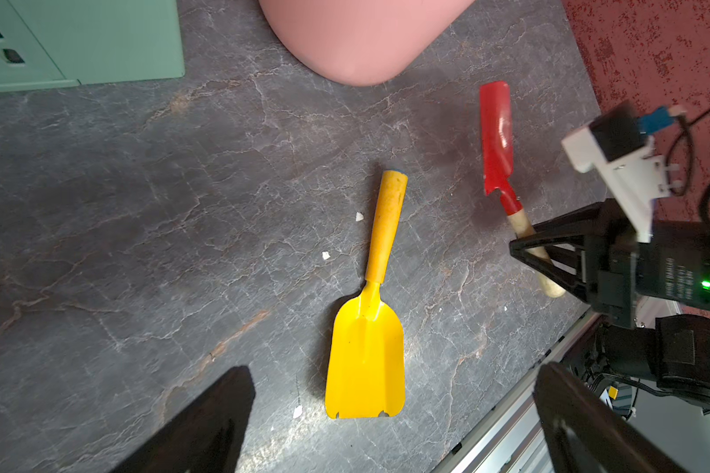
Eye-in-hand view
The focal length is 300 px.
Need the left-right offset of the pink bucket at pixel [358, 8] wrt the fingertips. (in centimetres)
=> 2.5cm left
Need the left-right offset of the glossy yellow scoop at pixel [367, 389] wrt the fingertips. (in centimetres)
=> 2.2cm left
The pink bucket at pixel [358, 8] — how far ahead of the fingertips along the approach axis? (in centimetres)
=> 18.4cm
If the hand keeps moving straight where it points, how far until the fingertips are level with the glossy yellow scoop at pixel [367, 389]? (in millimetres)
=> 95mm
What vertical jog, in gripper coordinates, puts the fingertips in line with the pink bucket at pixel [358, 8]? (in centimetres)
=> 11.3cm up
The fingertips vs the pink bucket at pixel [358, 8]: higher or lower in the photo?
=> lower
